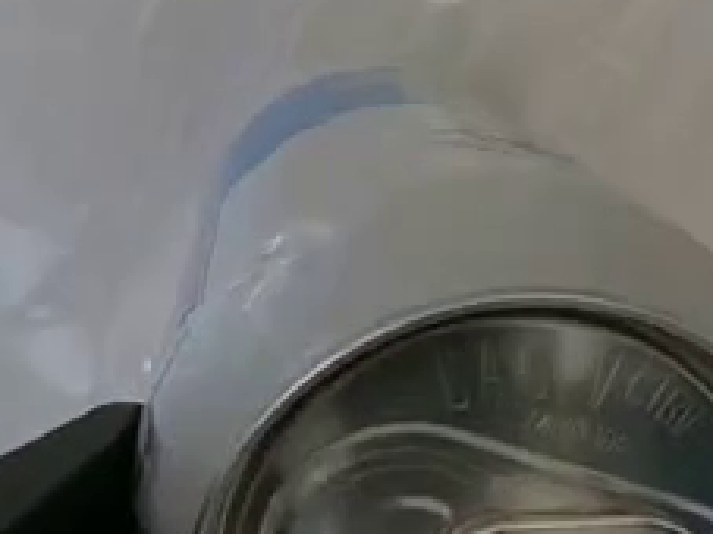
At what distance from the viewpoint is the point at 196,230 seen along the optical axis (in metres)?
0.197

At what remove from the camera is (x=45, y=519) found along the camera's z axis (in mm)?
81

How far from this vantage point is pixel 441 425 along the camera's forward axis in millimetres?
84

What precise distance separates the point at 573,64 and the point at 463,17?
23 mm

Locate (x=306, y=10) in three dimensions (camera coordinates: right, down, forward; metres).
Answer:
(-0.009, -0.047, 0.187)

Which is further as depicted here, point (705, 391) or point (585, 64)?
point (585, 64)

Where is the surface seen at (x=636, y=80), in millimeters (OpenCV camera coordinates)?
(55, -36, 197)

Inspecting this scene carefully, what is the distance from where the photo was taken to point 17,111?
0.187 metres

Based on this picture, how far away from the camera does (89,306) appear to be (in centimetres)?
20.0

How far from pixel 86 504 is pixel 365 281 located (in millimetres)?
32

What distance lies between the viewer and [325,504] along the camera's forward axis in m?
0.086

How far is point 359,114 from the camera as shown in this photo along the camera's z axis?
18.6cm

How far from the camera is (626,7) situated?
7.57 inches

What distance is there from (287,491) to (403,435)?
11mm

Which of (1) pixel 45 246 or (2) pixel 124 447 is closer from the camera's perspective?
(2) pixel 124 447

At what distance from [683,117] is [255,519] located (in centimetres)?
14.5

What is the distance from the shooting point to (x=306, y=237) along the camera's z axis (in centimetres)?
9.4

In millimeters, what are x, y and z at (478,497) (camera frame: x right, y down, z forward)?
(10, 20, 86)

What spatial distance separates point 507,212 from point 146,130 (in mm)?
115

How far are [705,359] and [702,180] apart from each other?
0.130m
